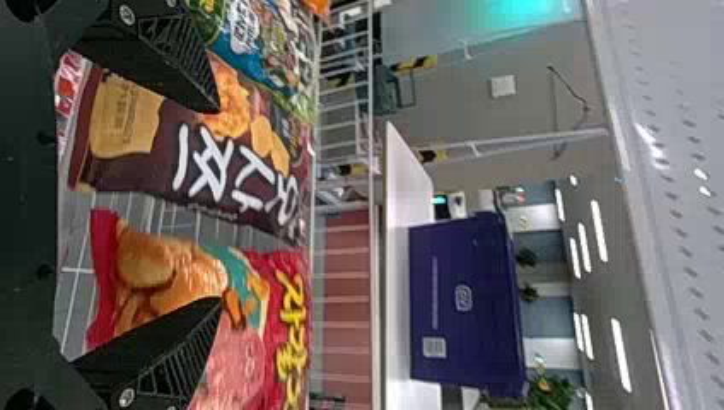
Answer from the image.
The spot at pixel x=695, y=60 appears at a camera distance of 13.5 in.
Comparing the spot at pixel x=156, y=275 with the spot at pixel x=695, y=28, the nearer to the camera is the spot at pixel x=156, y=275.
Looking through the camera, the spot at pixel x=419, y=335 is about 45.9 in away.
